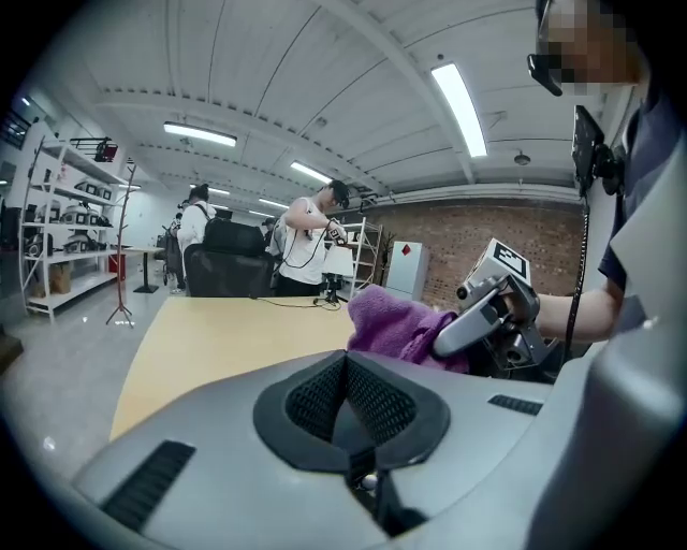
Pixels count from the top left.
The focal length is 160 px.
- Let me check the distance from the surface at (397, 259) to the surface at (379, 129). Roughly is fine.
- About 7 feet.
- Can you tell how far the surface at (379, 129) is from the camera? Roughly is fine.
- I'd say 6 feet.
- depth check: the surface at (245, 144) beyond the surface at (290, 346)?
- yep
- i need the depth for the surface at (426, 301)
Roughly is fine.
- It's 10 feet away.
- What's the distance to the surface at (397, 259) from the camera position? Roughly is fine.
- 9 feet.
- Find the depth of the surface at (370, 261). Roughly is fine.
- Approximately 13 feet.
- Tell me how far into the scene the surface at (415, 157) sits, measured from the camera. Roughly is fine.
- Somewhere near 7 feet.
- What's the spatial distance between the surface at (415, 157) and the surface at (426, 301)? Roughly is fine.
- I'd say 8 feet.
